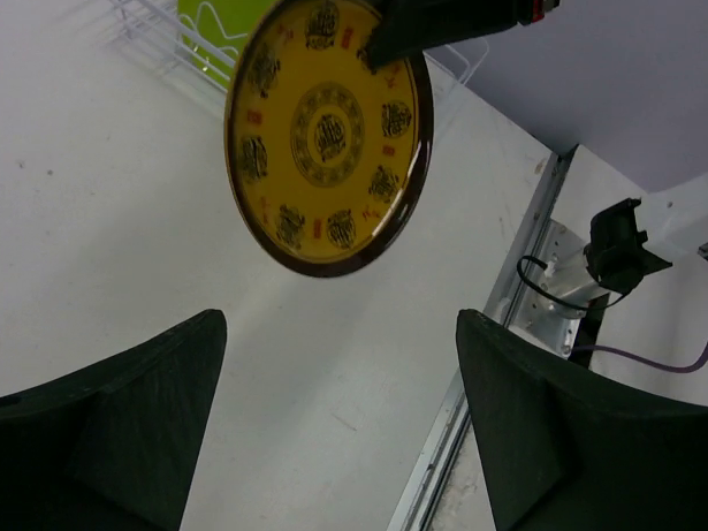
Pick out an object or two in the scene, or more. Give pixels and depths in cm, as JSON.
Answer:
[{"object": "lime-green plate", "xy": [215, 12], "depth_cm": 51.5}]

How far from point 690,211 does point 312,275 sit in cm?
40.1

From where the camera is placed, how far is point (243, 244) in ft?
1.653

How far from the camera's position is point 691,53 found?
1.993ft

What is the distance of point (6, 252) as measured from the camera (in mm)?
420

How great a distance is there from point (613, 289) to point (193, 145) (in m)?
0.525

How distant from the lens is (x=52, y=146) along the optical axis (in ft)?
1.560

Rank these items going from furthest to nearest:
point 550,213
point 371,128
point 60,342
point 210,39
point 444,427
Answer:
point 550,213, point 210,39, point 444,427, point 60,342, point 371,128

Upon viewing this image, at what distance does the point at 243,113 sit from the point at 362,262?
4.21 inches

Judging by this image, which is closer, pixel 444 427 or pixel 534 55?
pixel 444 427

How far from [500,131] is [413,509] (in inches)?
22.62

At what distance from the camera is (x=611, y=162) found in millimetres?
769

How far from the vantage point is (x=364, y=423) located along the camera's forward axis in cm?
46.8

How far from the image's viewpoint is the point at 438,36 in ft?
0.795

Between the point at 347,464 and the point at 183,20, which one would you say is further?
the point at 183,20

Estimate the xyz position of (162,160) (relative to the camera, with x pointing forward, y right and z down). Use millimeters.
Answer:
(512, -218, -119)

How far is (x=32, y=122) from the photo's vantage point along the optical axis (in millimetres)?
479

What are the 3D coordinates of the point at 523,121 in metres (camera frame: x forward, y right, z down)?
(0.792, 0.299, -0.254)
